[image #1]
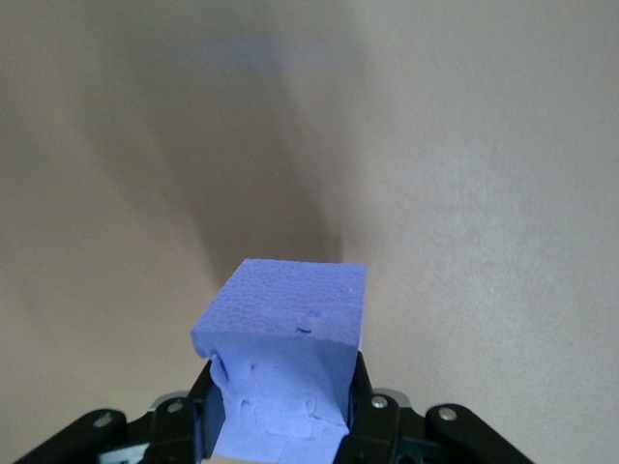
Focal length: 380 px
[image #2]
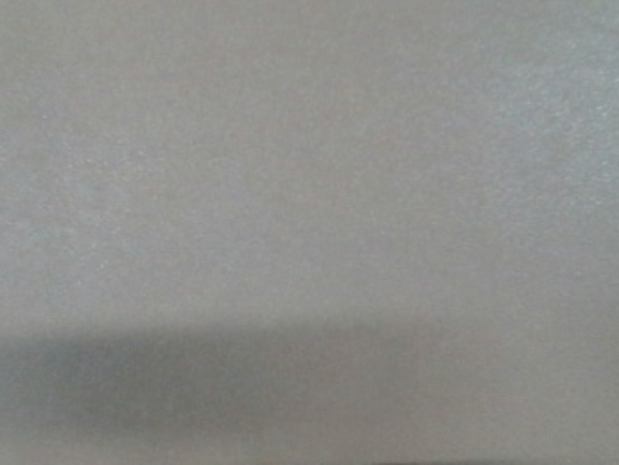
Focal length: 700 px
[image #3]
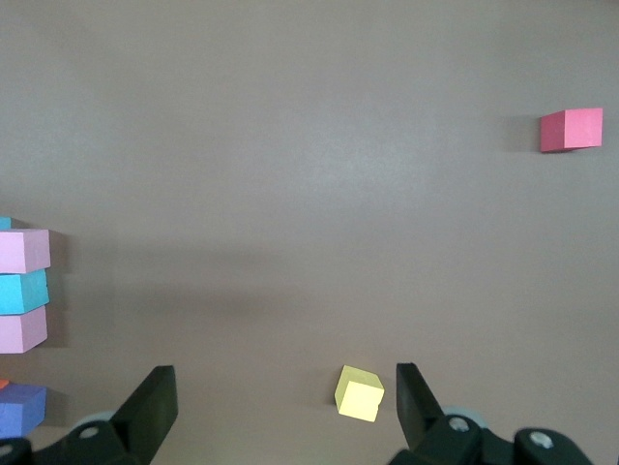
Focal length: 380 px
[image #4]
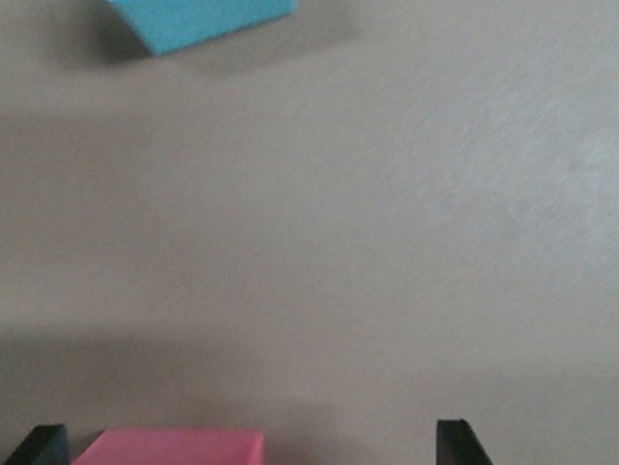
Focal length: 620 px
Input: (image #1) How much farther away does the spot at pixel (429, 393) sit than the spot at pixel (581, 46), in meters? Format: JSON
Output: {"estimate_m": 0.06}
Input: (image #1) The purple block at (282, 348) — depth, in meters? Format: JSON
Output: {"estimate_m": 0.13}
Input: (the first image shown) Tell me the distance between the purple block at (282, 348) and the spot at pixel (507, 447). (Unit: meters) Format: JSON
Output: {"estimate_m": 0.07}
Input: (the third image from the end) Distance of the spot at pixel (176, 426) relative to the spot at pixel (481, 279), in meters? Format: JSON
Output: {"estimate_m": 0.09}
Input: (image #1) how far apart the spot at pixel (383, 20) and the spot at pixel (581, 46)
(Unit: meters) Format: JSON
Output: {"estimate_m": 0.09}
